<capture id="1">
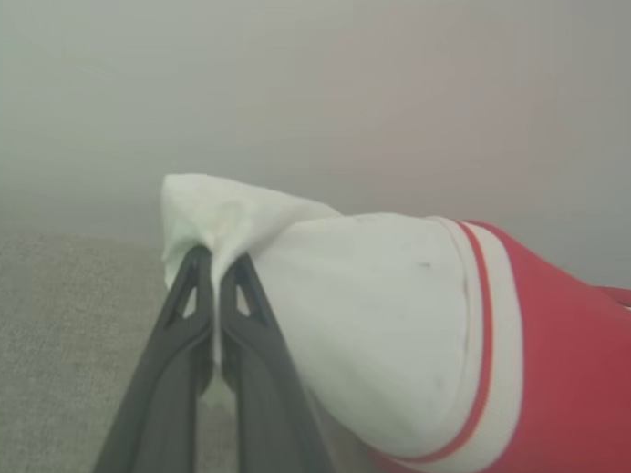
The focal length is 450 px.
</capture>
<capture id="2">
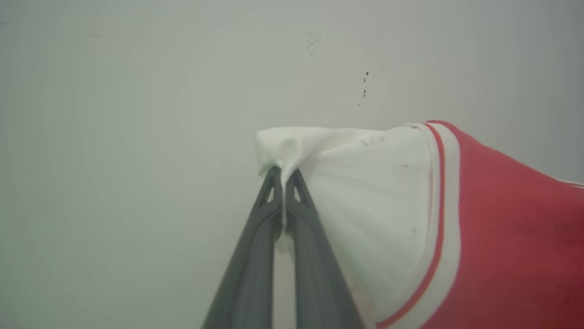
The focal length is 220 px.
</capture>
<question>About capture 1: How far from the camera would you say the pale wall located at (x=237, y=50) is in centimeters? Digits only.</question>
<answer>33.5</answer>
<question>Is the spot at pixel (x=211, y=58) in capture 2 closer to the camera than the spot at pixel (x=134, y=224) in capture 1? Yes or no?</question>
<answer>Yes</answer>
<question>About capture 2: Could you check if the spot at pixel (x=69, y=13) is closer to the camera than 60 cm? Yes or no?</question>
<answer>Yes</answer>
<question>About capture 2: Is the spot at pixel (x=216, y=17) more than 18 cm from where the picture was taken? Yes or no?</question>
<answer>Yes</answer>
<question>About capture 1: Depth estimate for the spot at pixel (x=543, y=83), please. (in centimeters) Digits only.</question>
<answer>38.4</answer>
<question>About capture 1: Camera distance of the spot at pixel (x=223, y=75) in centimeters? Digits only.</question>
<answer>34.6</answer>
